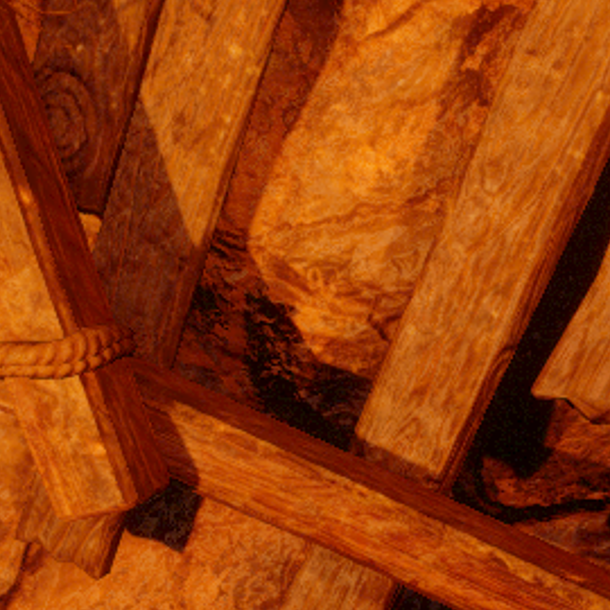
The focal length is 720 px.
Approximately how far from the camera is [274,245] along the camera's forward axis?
5.82ft

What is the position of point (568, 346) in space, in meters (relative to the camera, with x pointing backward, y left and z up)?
(-1.44, -0.53, -0.09)

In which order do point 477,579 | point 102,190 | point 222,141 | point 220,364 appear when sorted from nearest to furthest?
point 477,579
point 222,141
point 102,190
point 220,364

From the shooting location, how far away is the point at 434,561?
132 centimetres

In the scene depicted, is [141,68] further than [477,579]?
Yes

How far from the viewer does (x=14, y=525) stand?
2.17 meters

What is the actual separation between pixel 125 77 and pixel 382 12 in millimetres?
582

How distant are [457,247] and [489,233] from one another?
7 centimetres

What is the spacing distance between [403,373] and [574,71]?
2.13 feet

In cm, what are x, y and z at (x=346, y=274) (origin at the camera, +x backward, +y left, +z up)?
(-175, -10, 6)

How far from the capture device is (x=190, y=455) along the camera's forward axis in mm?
1468

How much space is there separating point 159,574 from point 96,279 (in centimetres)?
102

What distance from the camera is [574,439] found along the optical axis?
1.76 meters

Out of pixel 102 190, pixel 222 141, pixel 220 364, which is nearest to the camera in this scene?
pixel 222 141

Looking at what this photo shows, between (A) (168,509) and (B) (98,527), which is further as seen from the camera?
(A) (168,509)

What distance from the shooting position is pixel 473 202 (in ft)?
4.83

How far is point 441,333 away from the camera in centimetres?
150

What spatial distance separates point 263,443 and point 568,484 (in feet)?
2.93

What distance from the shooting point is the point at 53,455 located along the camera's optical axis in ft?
4.50

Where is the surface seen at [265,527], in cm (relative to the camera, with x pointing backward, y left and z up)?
(-202, 11, -65)

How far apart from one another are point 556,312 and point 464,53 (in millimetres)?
607

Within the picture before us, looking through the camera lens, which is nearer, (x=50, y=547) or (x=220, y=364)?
(x=50, y=547)

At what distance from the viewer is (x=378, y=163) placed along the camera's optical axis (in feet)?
5.71
